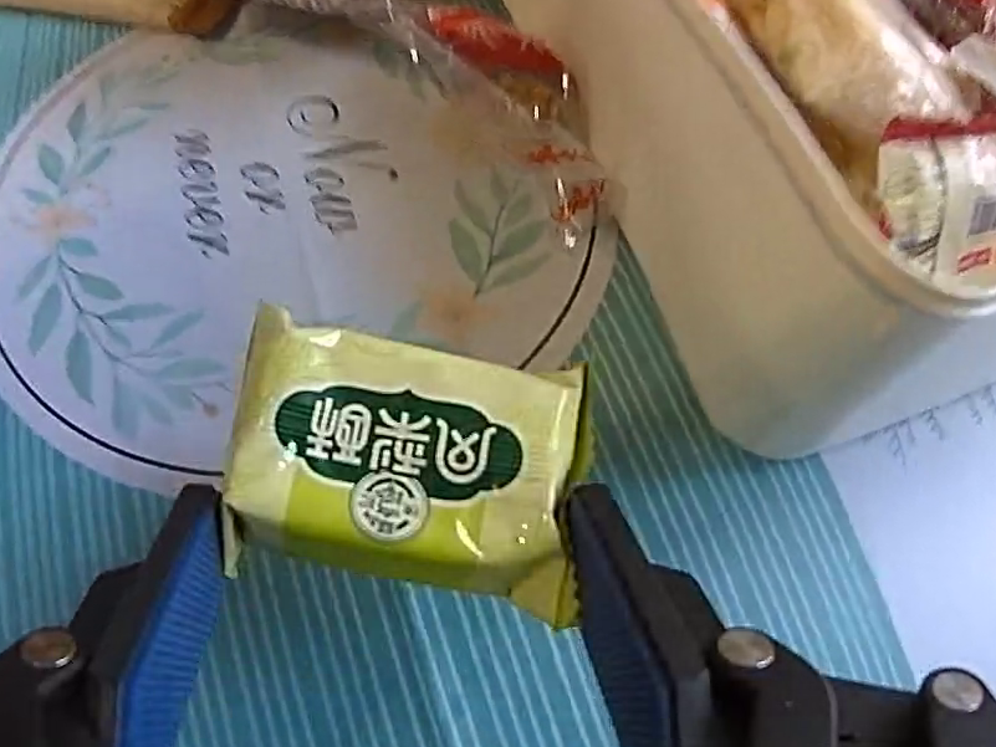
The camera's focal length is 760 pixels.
If the cream bin at pixel <704, 143> slid sideways at a constant speed, which way, left or right, would get it out of the photo sooner? Format: JSON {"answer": "right"}
To spot the cream bin at pixel <704, 143> near the end of an edge-to-edge sweep of the photo, should the sweep begin at the left or right edge? Format: JSON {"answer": "left"}
